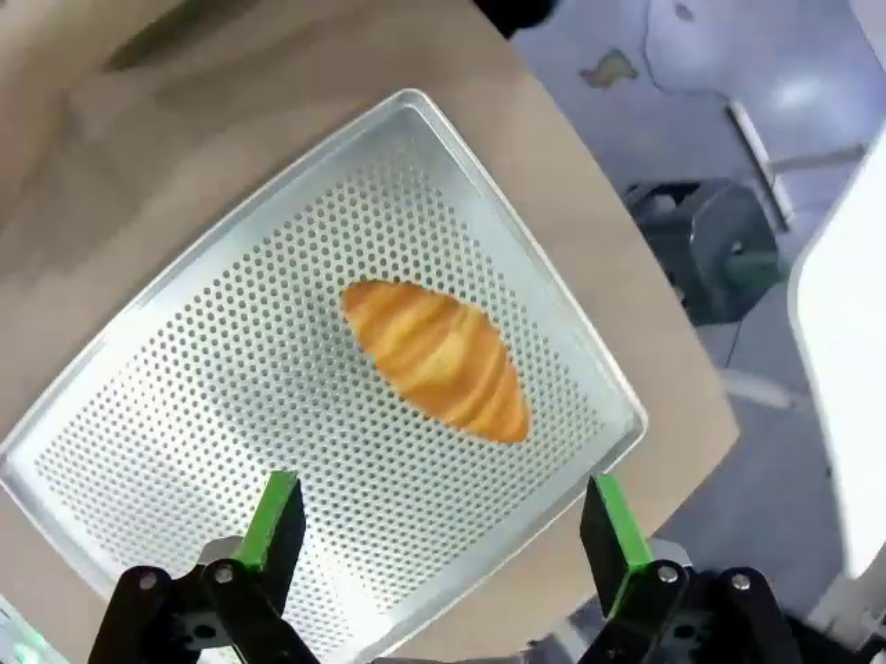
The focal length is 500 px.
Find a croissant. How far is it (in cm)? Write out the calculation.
Position in the image: (435, 346)
Opposite edges: (346, 317), (520, 389)
Size in pixels = sqrt((520 - 346)^2 + (389 - 317)^2) = 188 px
Real size: about 11.5 cm
Depth = focal length * real size / size in pixels = 500 * 11.5 / 188 = 30.6 cm
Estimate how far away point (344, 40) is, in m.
0.291
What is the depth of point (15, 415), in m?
0.258
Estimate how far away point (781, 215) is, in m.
1.503
